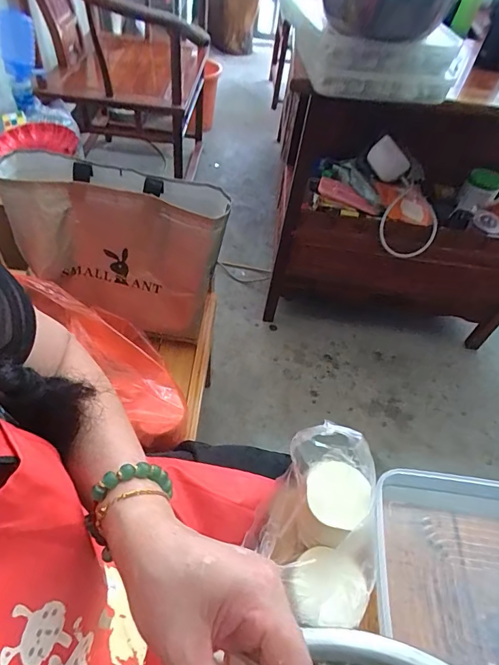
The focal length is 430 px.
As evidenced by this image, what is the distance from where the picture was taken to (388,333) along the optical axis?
143.9 centimetres

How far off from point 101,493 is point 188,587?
85 millimetres

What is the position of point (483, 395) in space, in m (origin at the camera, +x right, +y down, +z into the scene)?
(0.712, 0.196, 1.337)

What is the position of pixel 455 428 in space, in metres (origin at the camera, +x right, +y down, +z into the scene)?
(0.592, 0.281, 1.253)

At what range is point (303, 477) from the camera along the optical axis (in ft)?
1.504

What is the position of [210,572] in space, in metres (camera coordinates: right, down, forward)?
(-0.020, 0.123, 0.210)

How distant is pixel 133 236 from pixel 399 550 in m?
0.598

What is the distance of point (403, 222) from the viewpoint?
3.812ft

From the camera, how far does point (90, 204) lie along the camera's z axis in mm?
699

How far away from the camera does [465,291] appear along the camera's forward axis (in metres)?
1.261

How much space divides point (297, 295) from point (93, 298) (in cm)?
72.3

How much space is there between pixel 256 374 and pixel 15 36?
49.36 inches

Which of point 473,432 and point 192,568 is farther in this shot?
point 473,432

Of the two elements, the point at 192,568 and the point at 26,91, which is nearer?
the point at 192,568

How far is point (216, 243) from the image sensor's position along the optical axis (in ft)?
2.247

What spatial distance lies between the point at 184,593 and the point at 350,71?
0.859 metres

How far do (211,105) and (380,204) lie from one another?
1.610 meters

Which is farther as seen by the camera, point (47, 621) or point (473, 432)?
point (473, 432)

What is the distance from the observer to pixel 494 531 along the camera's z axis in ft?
1.659

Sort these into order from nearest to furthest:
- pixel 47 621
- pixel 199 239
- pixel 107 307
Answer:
pixel 47 621 → pixel 199 239 → pixel 107 307

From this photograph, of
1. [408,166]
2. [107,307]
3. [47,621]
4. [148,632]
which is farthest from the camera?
[408,166]

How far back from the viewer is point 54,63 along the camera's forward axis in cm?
163.2

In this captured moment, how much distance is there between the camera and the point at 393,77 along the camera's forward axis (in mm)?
773
